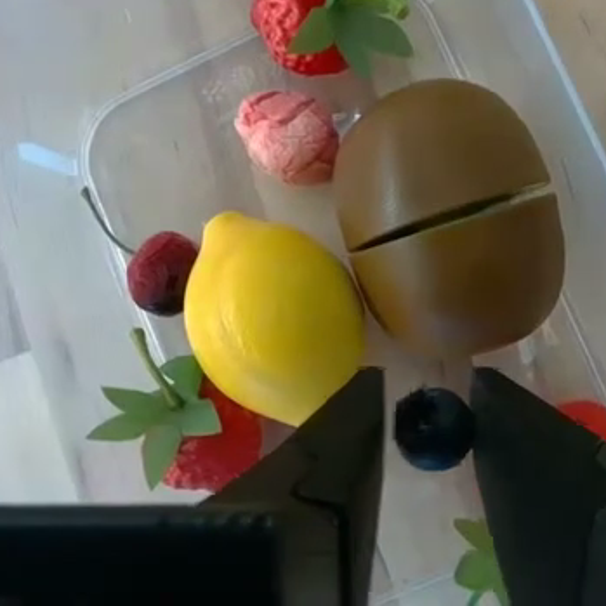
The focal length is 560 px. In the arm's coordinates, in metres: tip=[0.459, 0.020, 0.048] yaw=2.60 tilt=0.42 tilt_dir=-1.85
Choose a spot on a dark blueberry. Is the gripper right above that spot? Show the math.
Dark blueberry: at (434, 431)
Spot straight below the gripper: (438, 397)
Error right in the image ≈ 0.000 m
Error up in the image ≈ -0.004 m
Image right, in the arm's axes = (cos(yaw), sin(yaw)) = (cos(2.60), sin(2.60)) = (-0.857, 0.516)
Image up, in the arm's axes = (-sin(yaw), cos(yaw)) = (-0.516, -0.857)
Move = error right × image right + error up × image up = 0.000 × (-0.857, 0.516) + (-0.004) × (-0.516, -0.857) = (0.002, 0.003) m
New position = tip + move = (0.459, 0.020) + (0.002, 0.003) = (0.461, 0.023) m
Length of the move = √(0.002² + 0.003²) = 0.004 m
Lined up (within 0.02 m)? 0.004 < 0.02, so yes
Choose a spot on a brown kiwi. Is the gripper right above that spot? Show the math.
Brown kiwi: at (452, 216)
Spot straight below the gripper: (438, 397)
Error right in the image ≈ 0.003 m
Error up in the image ≈ 0.037 m
Image right, in the arm's axes = (cos(yaw), sin(yaw)) = (cos(2.60), sin(2.60)) = (-0.857, 0.516)
Image up, in the arm's axes = (-sin(yaw), cos(yaw)) = (-0.516, -0.857)
Move = error right × image right + error up × image up = 0.003 × (-0.857, 0.516) + 0.037 × (-0.516, -0.857) = (-0.022, -0.030) m
New position = tip + move = (0.459, 0.020) + (-0.022, -0.030) = (0.437, -0.010) m
Length of the move = √((-0.022)² + (-0.030)²) = 0.037 m
Lined up (within 0.02 m)? 0.037 ≥ 0.02, so no
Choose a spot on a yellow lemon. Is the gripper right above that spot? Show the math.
Yellow lemon: at (275, 320)
Spot straight below the gripper: (438, 397)
Error right in the image ≈ -0.036 m
Error up in the image ≈ 0.016 m
Image right, in the arm's axes = (cos(yaw), sin(yaw)) = (cos(2.60), sin(2.60)) = (-0.857, 0.516)
Image up, in the arm's axes = (-sin(yaw), cos(yaw)) = (-0.516, -0.857)
Move = error right × image right + error up × image up = -0.036 × (-0.857, 0.516) + 0.016 × (-0.516, -0.857) = (0.023, -0.032) m
New position = tip + move = (0.459, 0.020) + (0.023, -0.032) = (0.482, -0.012) m
Length of the move = √(0.023² + (-0.032)²) = 0.039 m
Lined up (within 0.02 m)? 0.039 ≥ 0.02, so no
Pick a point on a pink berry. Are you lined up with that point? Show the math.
Pink berry: at (287, 134)
Spot straight below the gripper: (438, 397)
Error right in the image ≈ -0.038 m
Error up in the image ≈ 0.063 m
Image right, in the arm's axes = (cos(yaw), sin(yaw)) = (cos(2.60), sin(2.60)) = (-0.857, 0.516)
Image up, in the arm's axes = (-sin(yaw), cos(yaw)) = (-0.516, -0.857)
Move = error right × image right + error up × image up = -0.038 × (-0.857, 0.516) + 0.063 × (-0.516, -0.857) = (0.000, -0.074) m
New position = tip + move = (0.459, 0.020) + (0.000, -0.074) = (0.459, -0.054) m
Length of the move = √(0.000² + (-0.074)²) = 0.074 m
Lined up (within 0.02 m)? 0.074 ≥ 0.02, so no
